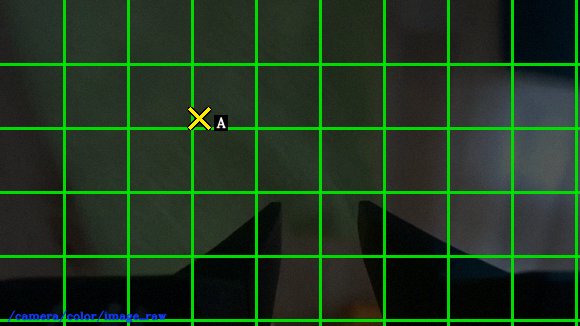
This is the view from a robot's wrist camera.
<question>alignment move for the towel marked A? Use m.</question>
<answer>Translate 0.059 meters left and 0.025 meters up.</answer>
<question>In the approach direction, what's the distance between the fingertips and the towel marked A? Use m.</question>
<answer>About 0.050 meters.</answer>
